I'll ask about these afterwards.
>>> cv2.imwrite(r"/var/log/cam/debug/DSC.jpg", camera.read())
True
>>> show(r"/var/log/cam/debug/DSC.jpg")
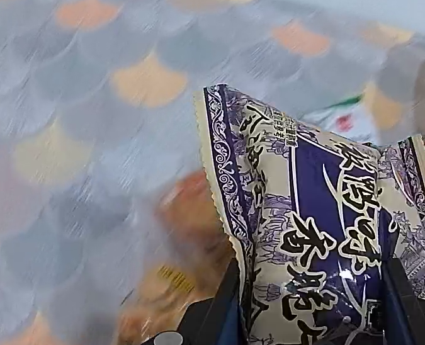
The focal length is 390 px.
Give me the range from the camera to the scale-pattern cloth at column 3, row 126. Around 0.244 meters
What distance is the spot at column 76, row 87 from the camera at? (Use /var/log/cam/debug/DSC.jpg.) Around 0.264 meters
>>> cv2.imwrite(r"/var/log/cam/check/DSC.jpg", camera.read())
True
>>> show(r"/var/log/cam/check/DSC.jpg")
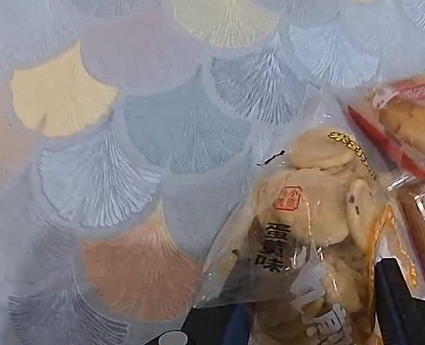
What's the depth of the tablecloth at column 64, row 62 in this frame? Around 0.166 meters
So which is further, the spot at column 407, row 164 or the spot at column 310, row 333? The spot at column 407, row 164
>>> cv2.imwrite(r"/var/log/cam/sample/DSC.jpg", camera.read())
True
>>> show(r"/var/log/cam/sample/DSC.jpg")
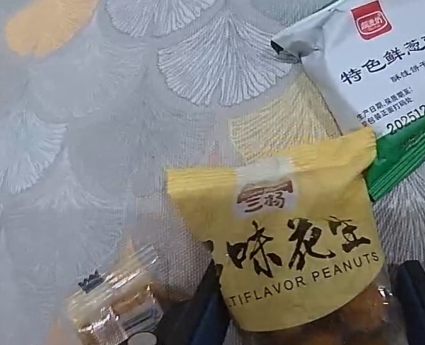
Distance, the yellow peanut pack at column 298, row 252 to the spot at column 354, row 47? Around 0.070 meters
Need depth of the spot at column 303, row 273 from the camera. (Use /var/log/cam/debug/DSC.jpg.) Around 0.098 meters
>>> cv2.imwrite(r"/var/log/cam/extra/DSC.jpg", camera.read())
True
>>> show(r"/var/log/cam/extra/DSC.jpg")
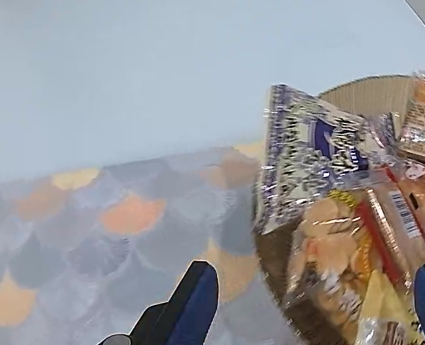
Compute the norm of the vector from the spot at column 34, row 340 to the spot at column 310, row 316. Around 0.215 meters
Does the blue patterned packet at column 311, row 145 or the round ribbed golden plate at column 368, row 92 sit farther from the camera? The round ribbed golden plate
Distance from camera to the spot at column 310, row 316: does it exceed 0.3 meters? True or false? False
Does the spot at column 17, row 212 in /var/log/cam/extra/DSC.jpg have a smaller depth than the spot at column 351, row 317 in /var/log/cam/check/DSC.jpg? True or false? False
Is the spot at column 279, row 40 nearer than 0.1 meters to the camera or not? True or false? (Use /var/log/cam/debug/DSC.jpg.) False
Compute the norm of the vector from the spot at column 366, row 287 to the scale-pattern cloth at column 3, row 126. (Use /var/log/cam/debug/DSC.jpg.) Around 0.249 meters
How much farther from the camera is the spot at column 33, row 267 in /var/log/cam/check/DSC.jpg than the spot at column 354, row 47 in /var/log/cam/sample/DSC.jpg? 0.029 meters
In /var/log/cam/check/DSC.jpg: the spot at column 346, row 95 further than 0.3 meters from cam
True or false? False
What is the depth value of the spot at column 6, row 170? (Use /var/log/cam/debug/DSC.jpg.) Around 0.233 meters
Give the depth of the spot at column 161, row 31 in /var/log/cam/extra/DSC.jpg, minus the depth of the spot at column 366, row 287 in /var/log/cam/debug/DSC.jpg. 0.384 meters
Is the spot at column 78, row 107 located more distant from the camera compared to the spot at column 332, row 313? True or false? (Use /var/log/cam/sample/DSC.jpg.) True
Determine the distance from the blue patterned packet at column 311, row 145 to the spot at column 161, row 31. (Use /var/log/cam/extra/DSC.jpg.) Around 0.322 meters
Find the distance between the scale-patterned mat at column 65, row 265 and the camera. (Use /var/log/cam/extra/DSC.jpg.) Around 0.298 meters
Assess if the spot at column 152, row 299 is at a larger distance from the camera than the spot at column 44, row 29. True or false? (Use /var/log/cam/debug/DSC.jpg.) False
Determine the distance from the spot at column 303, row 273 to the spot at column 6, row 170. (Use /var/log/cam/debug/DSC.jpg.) Around 0.214 meters
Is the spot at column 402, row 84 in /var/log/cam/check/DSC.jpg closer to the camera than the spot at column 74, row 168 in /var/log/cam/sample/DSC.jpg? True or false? False
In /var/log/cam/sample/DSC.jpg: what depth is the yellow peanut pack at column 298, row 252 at Around 0.097 meters
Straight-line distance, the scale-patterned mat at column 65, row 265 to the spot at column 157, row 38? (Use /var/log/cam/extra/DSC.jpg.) Around 0.301 meters
